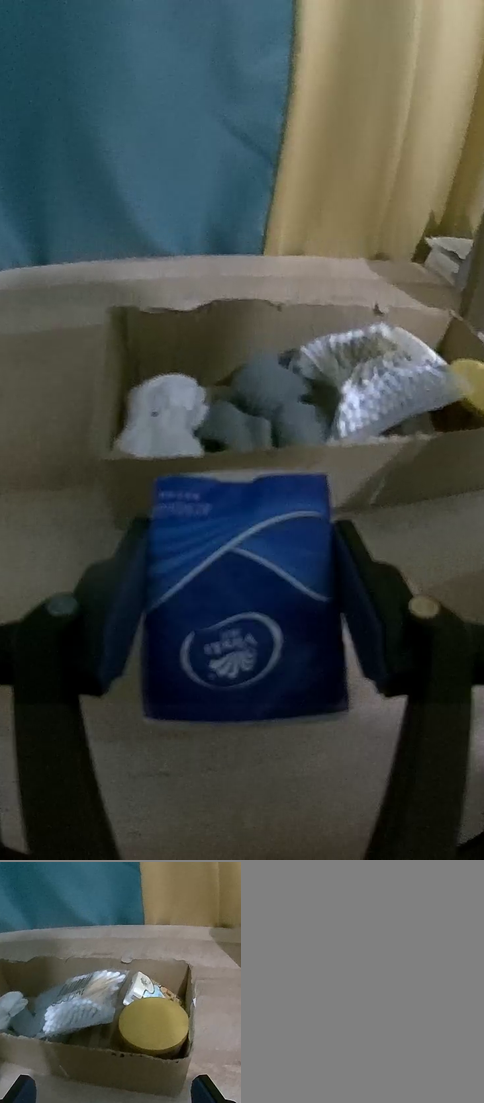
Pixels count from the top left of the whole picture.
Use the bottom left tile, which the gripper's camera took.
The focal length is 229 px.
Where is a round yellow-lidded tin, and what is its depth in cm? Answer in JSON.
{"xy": [154, 1026], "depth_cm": 17.4}
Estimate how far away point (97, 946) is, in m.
0.419
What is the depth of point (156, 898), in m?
0.422
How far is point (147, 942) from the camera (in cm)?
40.9
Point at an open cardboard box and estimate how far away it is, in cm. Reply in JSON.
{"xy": [79, 1064], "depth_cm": 18.7}
